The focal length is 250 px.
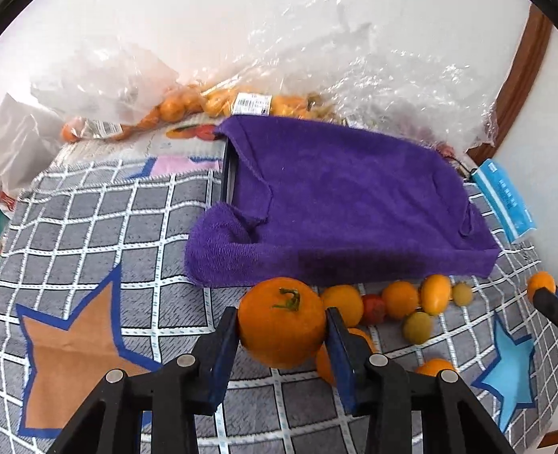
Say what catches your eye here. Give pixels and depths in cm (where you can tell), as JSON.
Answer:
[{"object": "green stem", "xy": [292, 301], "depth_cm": 9.8}, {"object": "checked cloth", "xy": [125, 221], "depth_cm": 20.1}, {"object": "tomato", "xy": [282, 321], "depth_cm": 9.3}, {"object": "orange star", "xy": [73, 346]}]

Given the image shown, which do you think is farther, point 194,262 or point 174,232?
point 174,232

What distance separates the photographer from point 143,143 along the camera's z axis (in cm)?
28.1

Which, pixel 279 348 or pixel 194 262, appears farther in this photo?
pixel 194 262

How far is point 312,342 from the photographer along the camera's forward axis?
3.72 inches

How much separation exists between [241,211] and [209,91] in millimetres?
260

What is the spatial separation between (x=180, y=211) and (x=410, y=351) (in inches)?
9.30

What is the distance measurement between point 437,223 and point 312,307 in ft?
0.824

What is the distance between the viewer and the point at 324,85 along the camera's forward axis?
0.345 meters

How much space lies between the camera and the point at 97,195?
21.6cm

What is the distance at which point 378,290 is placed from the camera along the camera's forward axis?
0.197m

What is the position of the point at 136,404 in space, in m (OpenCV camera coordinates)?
(-0.046, 0.055, 0.054)

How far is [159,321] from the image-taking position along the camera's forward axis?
0.149m

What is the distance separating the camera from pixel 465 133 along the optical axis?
399mm

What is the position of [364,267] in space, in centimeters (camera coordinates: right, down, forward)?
(6.8, 3.1, 18.6)

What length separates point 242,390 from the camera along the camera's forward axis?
132mm

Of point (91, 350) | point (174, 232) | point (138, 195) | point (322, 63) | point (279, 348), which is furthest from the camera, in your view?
point (322, 63)

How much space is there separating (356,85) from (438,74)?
0.428 ft
